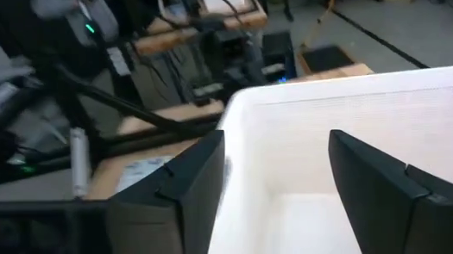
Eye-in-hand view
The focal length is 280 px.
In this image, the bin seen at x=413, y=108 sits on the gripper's right.
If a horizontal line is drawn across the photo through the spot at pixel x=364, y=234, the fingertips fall above it.
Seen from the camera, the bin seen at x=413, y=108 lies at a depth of 379 millimeters.
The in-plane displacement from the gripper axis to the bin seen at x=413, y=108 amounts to 202 millimeters to the right and 90 millimeters down.
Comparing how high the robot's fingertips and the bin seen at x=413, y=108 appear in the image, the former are lower.
